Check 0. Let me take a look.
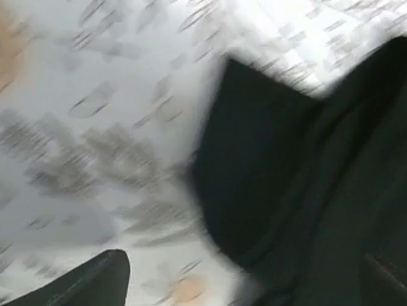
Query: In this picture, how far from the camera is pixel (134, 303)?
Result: ~17.2 cm
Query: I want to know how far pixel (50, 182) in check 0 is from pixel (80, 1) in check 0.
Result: ~5.3 cm
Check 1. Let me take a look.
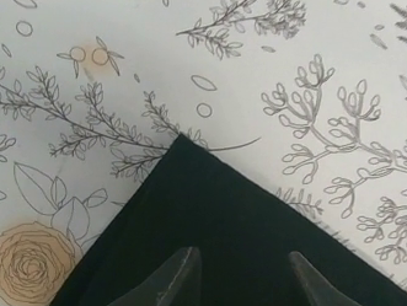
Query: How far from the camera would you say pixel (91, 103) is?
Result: ~20.7 cm
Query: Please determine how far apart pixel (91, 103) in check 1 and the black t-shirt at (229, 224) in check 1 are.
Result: ~7.6 cm
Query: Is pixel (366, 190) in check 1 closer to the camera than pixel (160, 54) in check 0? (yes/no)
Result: no
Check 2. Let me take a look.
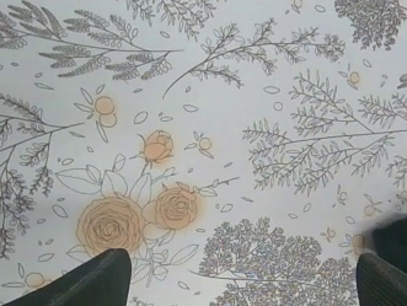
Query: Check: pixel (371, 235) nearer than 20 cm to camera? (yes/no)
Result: no
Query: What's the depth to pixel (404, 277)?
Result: ~11.1 cm
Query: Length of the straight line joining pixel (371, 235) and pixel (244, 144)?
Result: ~12.1 cm
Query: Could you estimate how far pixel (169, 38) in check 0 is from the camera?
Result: ~14.3 cm
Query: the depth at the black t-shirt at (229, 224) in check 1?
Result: ~20.7 cm
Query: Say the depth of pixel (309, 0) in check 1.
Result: ~21.1 cm
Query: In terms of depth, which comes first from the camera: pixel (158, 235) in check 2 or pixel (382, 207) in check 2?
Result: pixel (158, 235) in check 2
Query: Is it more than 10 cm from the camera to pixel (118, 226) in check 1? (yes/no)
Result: yes
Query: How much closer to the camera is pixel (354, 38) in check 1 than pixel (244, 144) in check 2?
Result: 10.0 cm
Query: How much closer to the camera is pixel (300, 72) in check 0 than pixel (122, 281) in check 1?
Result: 4.9 cm
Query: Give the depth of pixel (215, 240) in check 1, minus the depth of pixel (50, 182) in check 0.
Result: 5.7 cm
